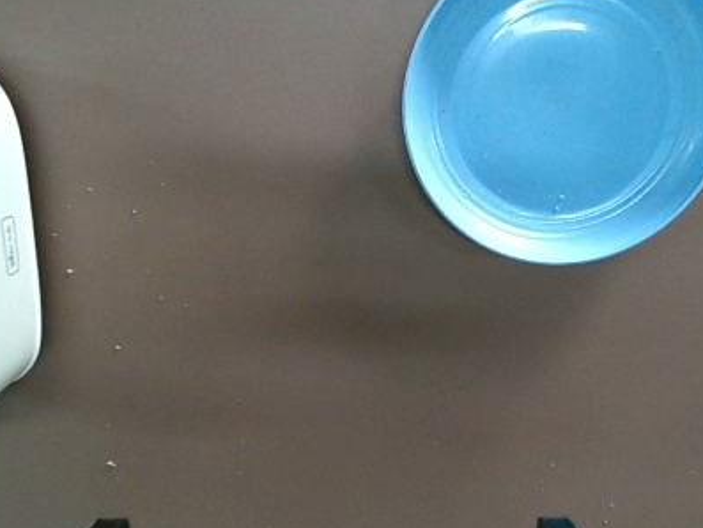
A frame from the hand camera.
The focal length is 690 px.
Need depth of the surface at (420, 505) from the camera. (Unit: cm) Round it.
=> Depth: 53 cm.
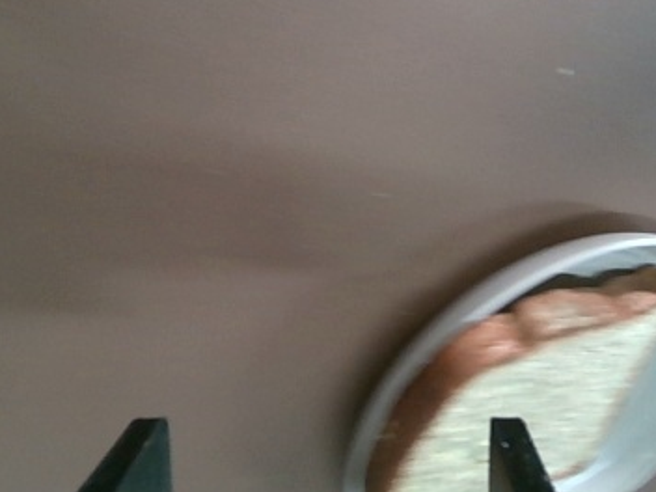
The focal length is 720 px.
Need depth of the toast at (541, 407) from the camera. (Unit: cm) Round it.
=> Depth: 31 cm.
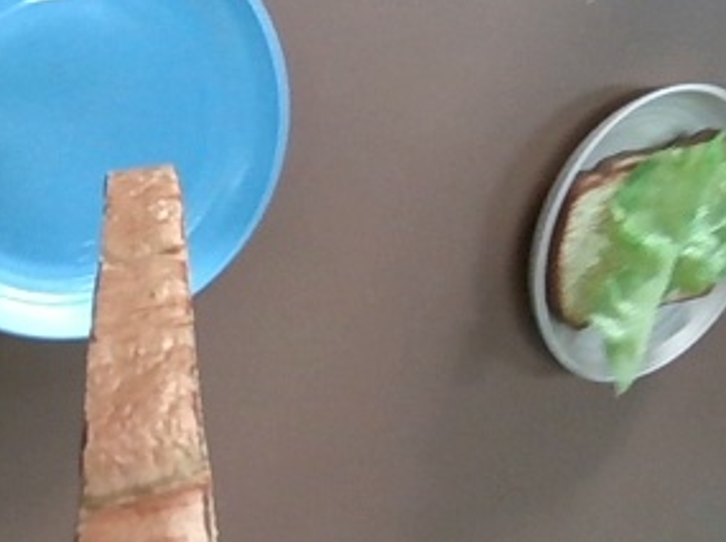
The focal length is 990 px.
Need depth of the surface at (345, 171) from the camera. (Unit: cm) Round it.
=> Depth: 55 cm.
